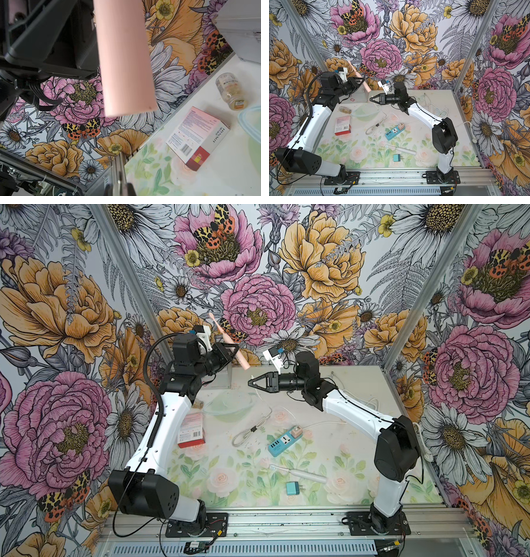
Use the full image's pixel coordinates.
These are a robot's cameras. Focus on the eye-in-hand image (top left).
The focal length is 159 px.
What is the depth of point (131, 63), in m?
0.07
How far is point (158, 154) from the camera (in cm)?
53.2
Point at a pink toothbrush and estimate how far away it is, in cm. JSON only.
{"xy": [122, 37], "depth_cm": 6.9}
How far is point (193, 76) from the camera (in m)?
0.60
